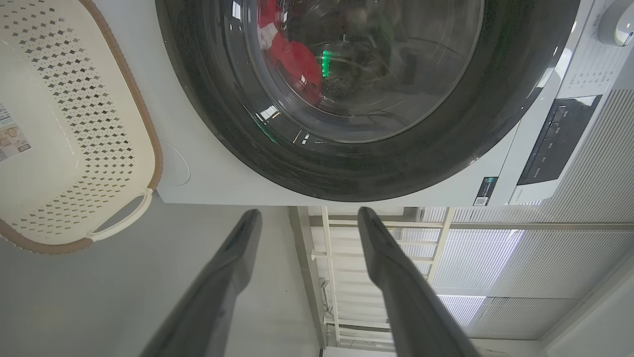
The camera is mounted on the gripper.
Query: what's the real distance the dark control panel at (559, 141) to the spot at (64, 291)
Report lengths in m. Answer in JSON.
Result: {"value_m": 0.809}
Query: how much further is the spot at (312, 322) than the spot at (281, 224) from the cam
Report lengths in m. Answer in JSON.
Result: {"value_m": 0.726}
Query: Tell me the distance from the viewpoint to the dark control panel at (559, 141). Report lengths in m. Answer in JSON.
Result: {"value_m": 0.348}
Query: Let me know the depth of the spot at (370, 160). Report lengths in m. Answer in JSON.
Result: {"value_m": 0.404}
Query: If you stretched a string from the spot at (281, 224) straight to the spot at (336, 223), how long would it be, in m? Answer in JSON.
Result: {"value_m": 0.414}
